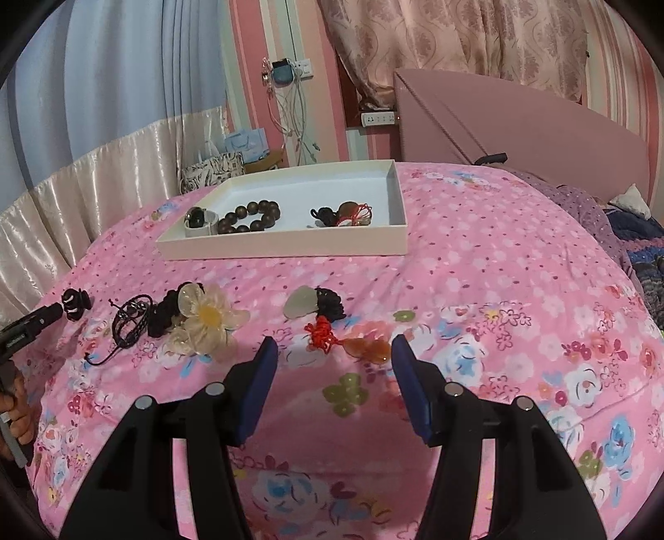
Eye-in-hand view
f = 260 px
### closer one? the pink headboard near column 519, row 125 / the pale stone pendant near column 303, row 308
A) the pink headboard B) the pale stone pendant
B

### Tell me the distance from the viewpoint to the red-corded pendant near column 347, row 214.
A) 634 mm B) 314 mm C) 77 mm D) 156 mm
B

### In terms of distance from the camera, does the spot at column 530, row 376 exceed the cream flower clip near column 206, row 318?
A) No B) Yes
A

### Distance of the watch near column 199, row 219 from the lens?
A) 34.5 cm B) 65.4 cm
A

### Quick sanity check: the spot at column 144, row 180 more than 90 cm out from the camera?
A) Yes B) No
B

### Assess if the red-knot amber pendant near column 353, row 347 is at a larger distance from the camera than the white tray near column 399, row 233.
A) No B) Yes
A

